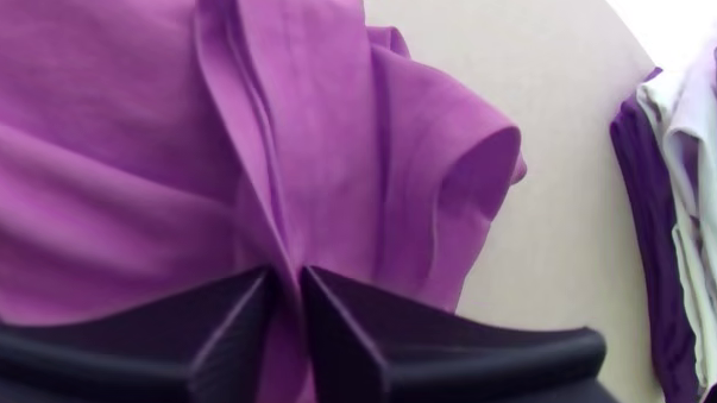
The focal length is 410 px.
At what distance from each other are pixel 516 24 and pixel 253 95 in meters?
0.20

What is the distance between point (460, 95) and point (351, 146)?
39mm

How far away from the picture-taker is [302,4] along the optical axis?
0.12 m

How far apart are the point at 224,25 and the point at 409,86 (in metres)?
0.06

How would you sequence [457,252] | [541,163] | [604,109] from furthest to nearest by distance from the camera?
[604,109], [541,163], [457,252]

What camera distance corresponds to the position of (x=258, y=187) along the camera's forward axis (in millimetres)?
107

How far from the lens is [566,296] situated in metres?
0.23

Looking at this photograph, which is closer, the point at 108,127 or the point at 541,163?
the point at 108,127

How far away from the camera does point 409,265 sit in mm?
127

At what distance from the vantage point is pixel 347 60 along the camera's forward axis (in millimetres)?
125

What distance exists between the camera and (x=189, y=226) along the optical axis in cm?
11.1

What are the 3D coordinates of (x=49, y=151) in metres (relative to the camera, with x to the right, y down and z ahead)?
(-0.089, -0.013, 0.094)

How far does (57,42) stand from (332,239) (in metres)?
0.11

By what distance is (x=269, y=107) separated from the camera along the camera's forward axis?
0.351ft

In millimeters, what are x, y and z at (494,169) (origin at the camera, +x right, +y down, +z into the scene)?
(46, -10, 132)

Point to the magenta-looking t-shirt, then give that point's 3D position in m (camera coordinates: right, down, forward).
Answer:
[41, 51], at (-0.098, -0.046, 0.093)

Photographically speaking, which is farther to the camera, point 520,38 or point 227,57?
point 520,38

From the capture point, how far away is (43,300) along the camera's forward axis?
0.311ft
